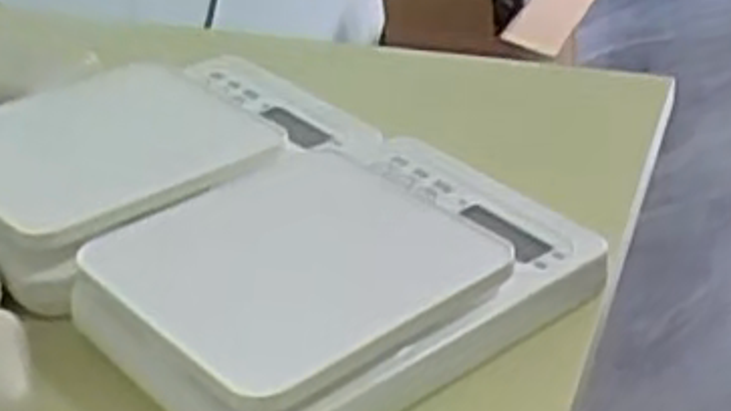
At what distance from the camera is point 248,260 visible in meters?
0.499

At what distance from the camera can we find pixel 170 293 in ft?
1.629

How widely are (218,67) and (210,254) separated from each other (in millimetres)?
189

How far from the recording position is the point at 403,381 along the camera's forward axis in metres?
0.446

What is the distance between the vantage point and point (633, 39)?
2.566 m

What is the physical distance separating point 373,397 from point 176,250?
0.108 metres

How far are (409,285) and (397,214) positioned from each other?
0.097 ft

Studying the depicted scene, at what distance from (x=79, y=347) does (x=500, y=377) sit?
0.161m

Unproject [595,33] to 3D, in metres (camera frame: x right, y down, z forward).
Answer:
(0.483, -0.362, 2.571)

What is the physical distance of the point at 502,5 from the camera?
206.3cm

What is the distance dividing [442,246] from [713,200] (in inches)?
61.82

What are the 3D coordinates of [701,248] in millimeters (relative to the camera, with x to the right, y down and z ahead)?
(511, 67, 1854)

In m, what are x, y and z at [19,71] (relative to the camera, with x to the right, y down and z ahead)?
(-0.182, -0.072, 0.684)

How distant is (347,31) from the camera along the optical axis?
9.503 feet

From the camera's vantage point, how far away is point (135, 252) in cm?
49.3

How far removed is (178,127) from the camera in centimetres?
60.0

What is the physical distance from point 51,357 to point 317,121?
179 millimetres

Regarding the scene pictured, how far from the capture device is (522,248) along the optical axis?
500mm
